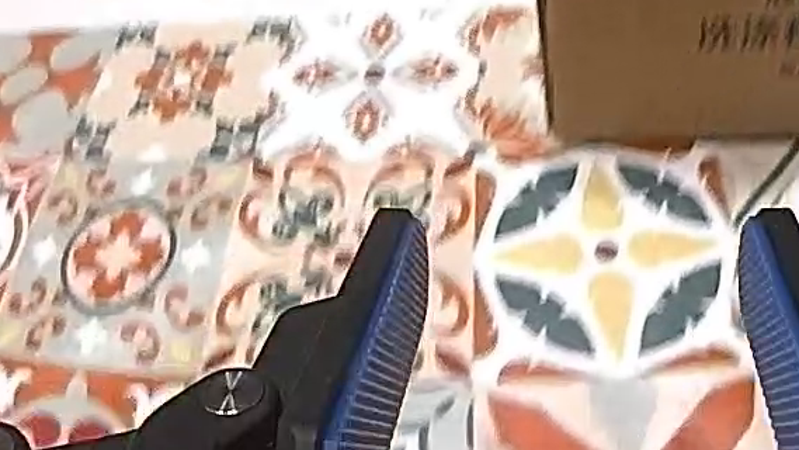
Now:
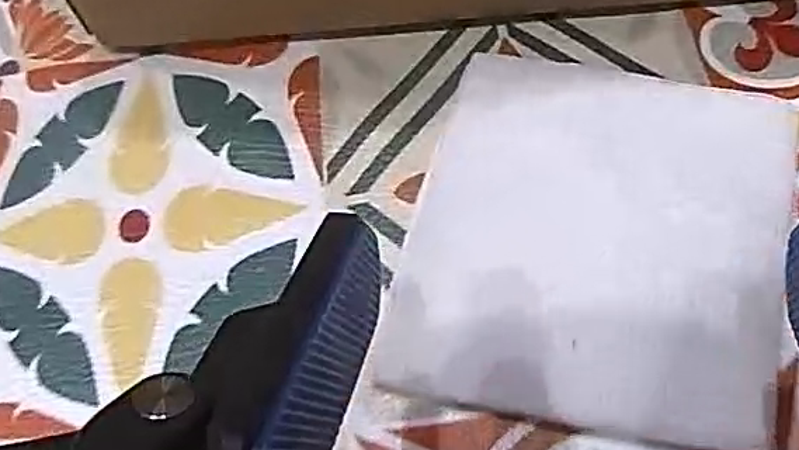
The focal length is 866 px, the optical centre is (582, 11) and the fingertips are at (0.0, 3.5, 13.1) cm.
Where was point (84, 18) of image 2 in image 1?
[553, 121]
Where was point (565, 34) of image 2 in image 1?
out of view
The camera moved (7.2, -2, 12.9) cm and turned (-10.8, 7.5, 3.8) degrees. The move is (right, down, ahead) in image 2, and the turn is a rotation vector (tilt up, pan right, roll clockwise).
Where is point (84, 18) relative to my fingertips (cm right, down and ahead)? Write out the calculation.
Match in image 1: (553, 121)
Lens distortion: too large to triangulate
Depth ≈ 18.7 cm
Right of the camera ≈ -12.2 cm
Down from the camera ≈ 0.2 cm
Offset = (right, down, depth) - fingertips = (-12.2, 0.2, 18.7) - (0.0, 3.5, 13.1) = (-12.2, -3.3, 5.6) cm
Between the fingers? no
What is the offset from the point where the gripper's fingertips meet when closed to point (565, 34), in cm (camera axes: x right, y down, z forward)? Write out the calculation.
Match in image 1: out of view, so can't triangulate
Depth ≈ 20.8 cm
Right of the camera = (x - centre x) · depth / focal length = (565 - 582) · 20.8 / 866 = -0.4 cm
Down from the camera = (y - centre y) · depth / focal length = (34 - 11) · 20.8 / 866 = 0.6 cm
Offset = (right, down, depth) - fingertips = (-0.4, 0.6, 20.8) - (0.0, 3.5, 13.1) = (-0.4, -2.9, 7.7) cm
Between the fingers? no
